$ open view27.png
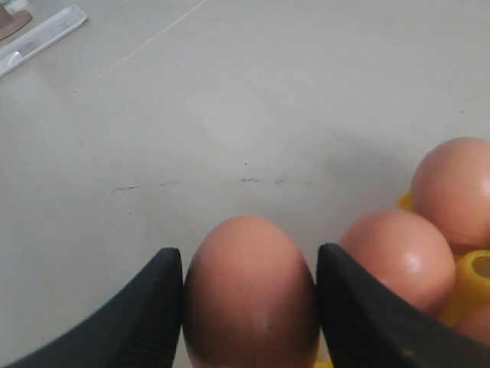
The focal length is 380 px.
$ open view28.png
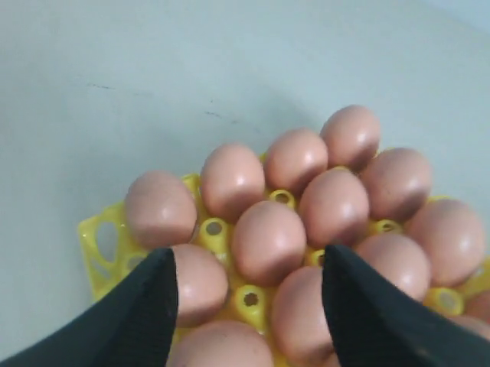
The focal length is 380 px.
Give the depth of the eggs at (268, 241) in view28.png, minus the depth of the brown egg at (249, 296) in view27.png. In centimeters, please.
10.1 cm.
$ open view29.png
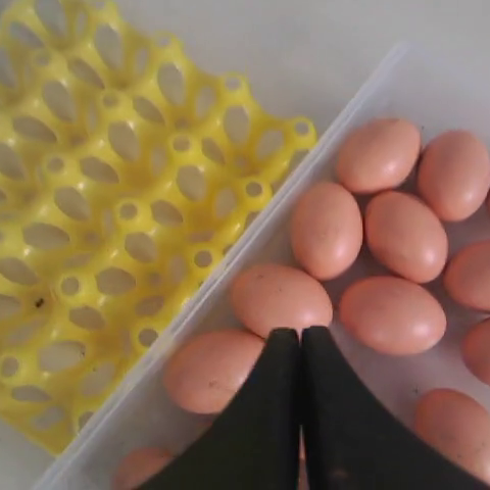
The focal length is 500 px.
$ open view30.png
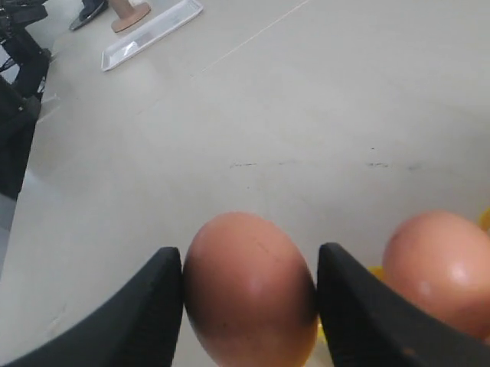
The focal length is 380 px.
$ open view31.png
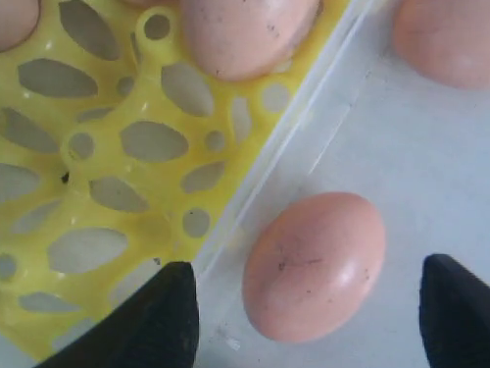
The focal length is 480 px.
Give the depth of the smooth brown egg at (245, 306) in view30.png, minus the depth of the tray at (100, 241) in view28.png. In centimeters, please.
-15.9 cm.
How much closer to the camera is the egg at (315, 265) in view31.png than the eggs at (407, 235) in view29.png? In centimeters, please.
11.8 cm.
